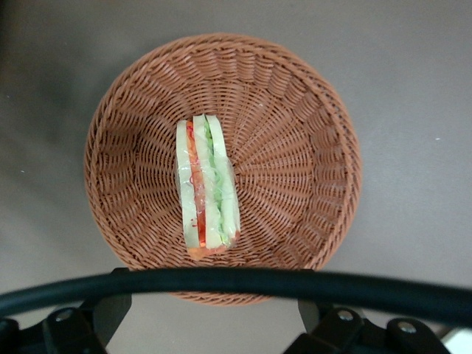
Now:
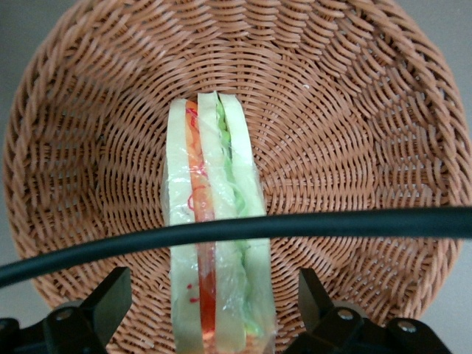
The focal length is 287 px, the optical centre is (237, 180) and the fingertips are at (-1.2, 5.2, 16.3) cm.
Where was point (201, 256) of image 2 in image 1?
[197, 204]
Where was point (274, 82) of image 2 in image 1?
[240, 104]
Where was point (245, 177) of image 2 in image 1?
[221, 164]
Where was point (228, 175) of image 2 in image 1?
[211, 163]
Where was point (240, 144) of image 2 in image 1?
[219, 145]
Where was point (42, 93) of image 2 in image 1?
[104, 125]
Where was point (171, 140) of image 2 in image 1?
[179, 146]
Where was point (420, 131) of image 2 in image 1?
[328, 129]
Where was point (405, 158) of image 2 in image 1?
[325, 145]
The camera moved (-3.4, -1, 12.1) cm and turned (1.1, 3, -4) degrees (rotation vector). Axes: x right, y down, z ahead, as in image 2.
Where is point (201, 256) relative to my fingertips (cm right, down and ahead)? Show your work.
Match in image 1: (197, 204)
Lens distortion: small
Without the rotation = (197, 204) rotated by (-1.1, -3, 4) degrees = (180, 206)
Parallax in y = 206 - 256 = -50 px
Pixels from centre = 206 - 180 = 26 px
Depth = (focal length × move down - pixels from centre × move ahead) / parallax = (287 × (-1) - 26 × 12.1) / (-50) = (-287 - 314.6) / (-50) = -601.6 / (-50) = 12.0 cm
Right of the camera = (x - centre x) × depth / focal length = (201 - 237) × 12.0 / 287 = -1.5 cm
Down from the camera = (y - centre y) × depth / focal length = (256 - 180) × 12.0 / 287 = 3.2 cm
Offset = (right, down, depth) - fingertips = (-1.5, 3.2, 12.0) - (-1.2, 5.2, 16.3) = (-0.3, -2.0, -4.3) cm
Between the fingers? no
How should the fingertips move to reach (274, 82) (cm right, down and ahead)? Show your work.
Match in image 1: (240, 104)
Lens distortion: small
Without the rotation = (240, 104) rotated by (-1.1, -3, 4) degrees = (230, 110)
Parallax in x = 230 - 274 = -44 px
Pixels from centre = 230 - 237 = -7 px
Depth = (focal length × move right - pixels from centre × move ahead) / parallax = (287 × (-3.4) - (-7) × 12.1) / (-44) = (-975.8 - (-84.7)) / (-44) = -891.1 / (-44) = 20.3 cm
Right of the camera = (x - centre x) × depth / focal length = (274 - 237) × 20.3 / 287 = 2.6 cm
Down from the camera = (y - centre y) × depth / focal length = (82 - 180) × 20.3 / 287 = -6.9 cm
Offset = (right, down, depth) - fingertips = (2.6, -6.9, 20.3) - (-1.2, 5.2, 16.3) = (3.8, -12.1, 4.0) cm
Between the fingers? no
